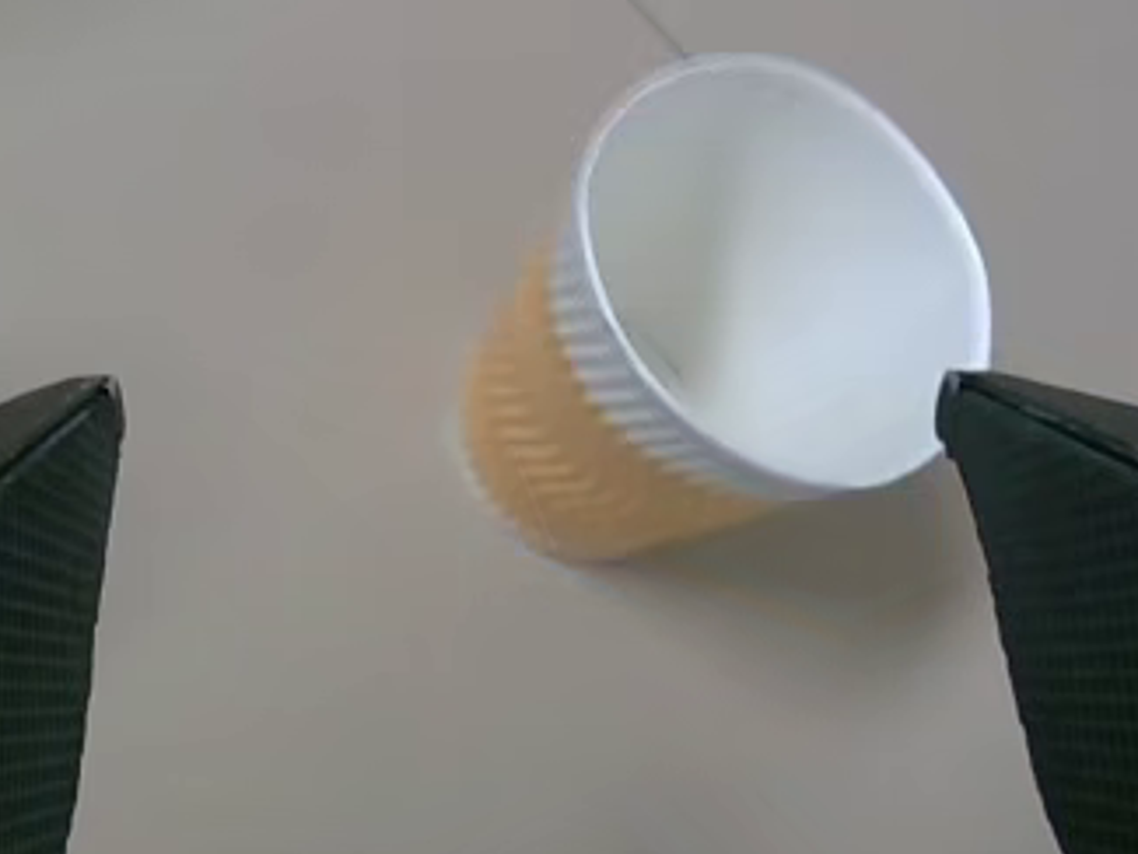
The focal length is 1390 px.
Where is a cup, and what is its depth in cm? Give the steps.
Position in the image: (747, 309)
Edge pixels: (626, 555), (868, 101)
Span in the image = √((868 − 626)² + (555 − 101)²) = 514 px
True span ≈ 9.4 cm
Depth = focal length × true span ÷ span in the image = 1390 × 9.4 ÷ 514 = 25.4 cm
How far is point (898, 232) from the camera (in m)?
0.25
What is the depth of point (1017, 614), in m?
0.09
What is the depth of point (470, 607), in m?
0.28
